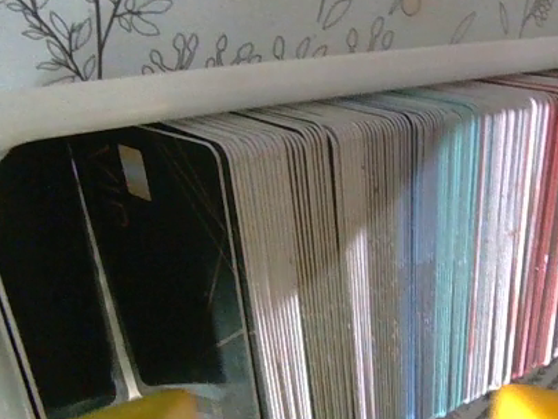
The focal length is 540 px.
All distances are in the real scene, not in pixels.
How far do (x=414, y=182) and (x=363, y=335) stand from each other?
3.4 cm

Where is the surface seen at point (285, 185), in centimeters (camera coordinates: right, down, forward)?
(0.1, -0.4, 9.3)

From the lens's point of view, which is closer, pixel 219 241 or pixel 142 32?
pixel 219 241

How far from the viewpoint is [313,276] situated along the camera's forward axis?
0.335 feet

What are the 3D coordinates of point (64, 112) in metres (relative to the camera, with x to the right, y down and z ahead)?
(-0.034, -0.016, 0.090)

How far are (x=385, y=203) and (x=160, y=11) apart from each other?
0.232ft

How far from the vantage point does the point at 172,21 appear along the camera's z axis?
131mm

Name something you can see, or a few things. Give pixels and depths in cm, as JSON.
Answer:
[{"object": "long white tray", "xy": [309, 77], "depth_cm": 10.5}, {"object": "credit cards", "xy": [447, 263], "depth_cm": 11.8}]

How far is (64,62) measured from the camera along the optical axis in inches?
4.92

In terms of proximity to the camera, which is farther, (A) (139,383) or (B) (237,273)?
(A) (139,383)

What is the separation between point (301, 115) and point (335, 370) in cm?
5.4

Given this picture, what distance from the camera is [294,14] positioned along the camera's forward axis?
0.14m

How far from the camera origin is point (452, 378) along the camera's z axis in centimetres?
13.4

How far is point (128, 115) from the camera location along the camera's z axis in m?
0.09

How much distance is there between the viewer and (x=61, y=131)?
3.61 inches

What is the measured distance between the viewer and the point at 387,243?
0.355 feet

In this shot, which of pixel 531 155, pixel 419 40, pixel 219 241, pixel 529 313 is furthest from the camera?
pixel 419 40

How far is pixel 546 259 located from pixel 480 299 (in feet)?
0.08
